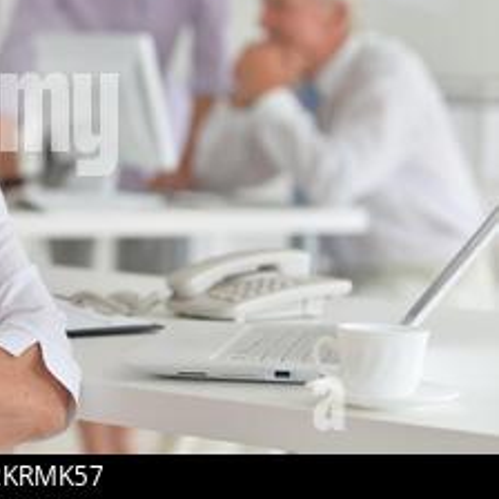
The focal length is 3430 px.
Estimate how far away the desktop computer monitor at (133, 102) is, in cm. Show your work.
Opposite edges: (36, 70), (160, 71)
Physical size parallel to the image plane ≈ 17.6 cm
Size in the image = √((160 − 36)² + (71 − 70)²) = 124 px
Depth = focal length × physical size / size in the image = 3430 × 17.6 / 124 = 486.8 cm
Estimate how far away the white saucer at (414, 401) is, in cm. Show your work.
Opposite edges: (347, 406), (457, 389)
Physical size parallel to the image plane ≈ 8.4 cm
Size in the image = √((457 − 347)² + (406 − 389)²) = 111 px
Depth = focal length × physical size / size in the image = 3430 × 8.4 / 111 = 259.6 cm
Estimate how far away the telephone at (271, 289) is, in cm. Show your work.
Opposite edges: (167, 306), (349, 280)
Physical size parallel to the image plane ≈ 16.5 cm
Size in the image = √((349 − 167)² + (306 − 280)²) = 184 px
Depth = focal length × physical size / size in the image = 3430 × 16.5 / 184 = 307.6 cm
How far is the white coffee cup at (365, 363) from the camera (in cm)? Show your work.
Opposite edges: (313, 351), (427, 351)
Physical size parallel to the image plane ≈ 8.6 cm
Size in the image = 427 − 313 = 114 px
Depth = focal length × physical size / size in the image = 3430 × 8.6 / 114 = 258.8 cm
